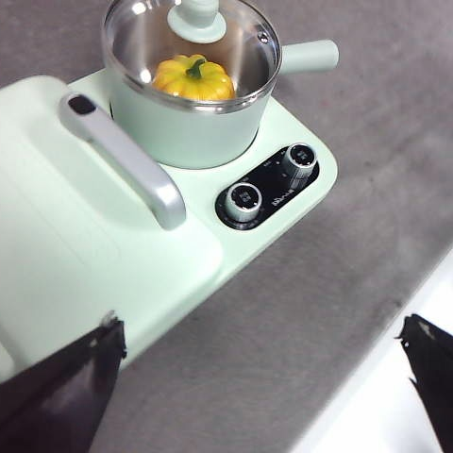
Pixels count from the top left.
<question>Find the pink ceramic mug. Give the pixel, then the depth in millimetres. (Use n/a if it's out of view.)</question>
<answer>n/a</answer>
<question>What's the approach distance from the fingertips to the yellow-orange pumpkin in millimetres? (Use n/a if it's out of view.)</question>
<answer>~300 millimeters.</answer>
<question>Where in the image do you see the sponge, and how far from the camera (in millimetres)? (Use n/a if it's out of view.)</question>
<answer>n/a</answer>
